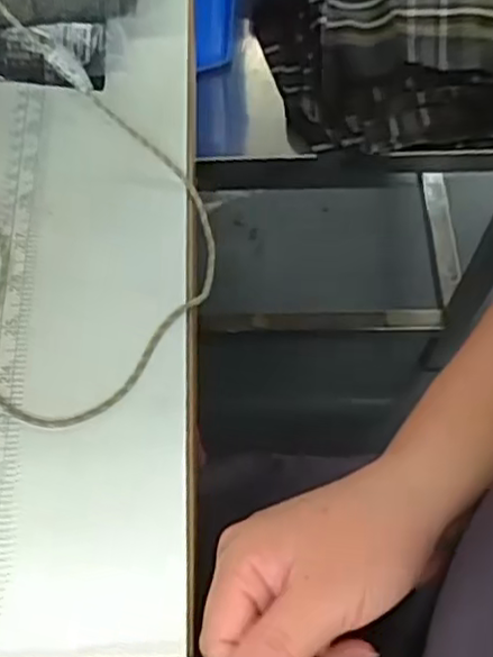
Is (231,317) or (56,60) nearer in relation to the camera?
(56,60)

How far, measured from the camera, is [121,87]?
440 mm

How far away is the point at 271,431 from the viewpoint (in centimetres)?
108.0

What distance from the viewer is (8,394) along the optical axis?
342 mm

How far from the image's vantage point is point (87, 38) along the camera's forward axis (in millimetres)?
426

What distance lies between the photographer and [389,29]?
2.248 feet

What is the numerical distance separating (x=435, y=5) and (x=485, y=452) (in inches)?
19.79

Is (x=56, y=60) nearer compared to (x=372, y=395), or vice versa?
(x=56, y=60)

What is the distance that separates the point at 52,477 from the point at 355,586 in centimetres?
14.0

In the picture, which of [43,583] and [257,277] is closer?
[43,583]

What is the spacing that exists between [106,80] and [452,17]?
38.0 cm

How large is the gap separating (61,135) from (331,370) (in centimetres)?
72.7

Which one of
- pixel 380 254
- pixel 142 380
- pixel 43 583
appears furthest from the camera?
pixel 380 254

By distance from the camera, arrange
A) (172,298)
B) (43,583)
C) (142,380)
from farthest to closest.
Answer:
(172,298)
(142,380)
(43,583)

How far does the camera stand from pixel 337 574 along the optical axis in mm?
279

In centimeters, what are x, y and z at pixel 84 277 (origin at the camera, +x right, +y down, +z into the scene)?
(-8.4, -2.6, 38.3)

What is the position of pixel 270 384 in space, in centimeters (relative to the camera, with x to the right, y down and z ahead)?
(3.3, 8.4, 108.5)

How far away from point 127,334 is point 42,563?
122mm

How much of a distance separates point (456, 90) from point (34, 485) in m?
0.527

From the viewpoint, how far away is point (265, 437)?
42.12 inches

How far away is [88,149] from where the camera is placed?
404 millimetres

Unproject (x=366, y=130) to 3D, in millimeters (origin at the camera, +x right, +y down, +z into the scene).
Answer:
(108, -178, 713)

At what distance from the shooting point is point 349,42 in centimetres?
70.5
